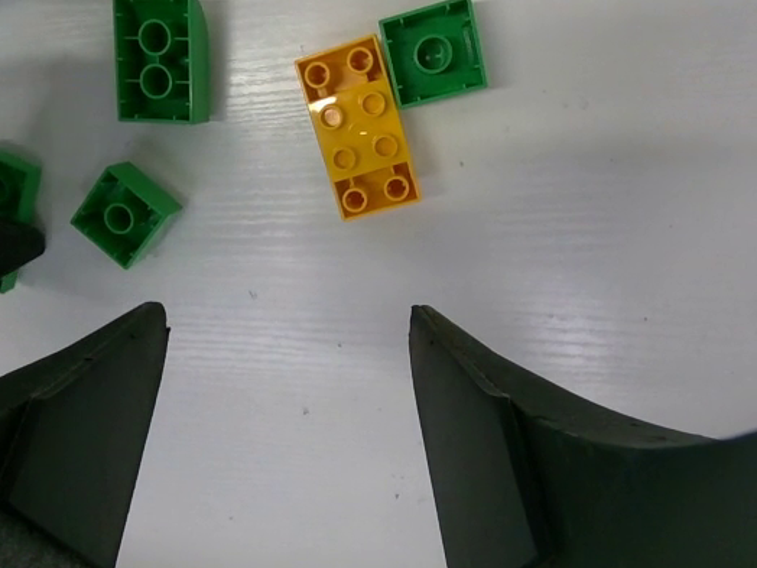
If a pointer landed on the green brick located at (x=161, y=31) when it was meant for the orange lego located at (x=344, y=78), which direction would correct it, left or right?
A. right
B. left
Answer: A. right
If this image were projected onto a see-through screen, is the green brick located at (x=161, y=31) on the right or left for viewers behind the screen?
A. right
B. left
Answer: A. right
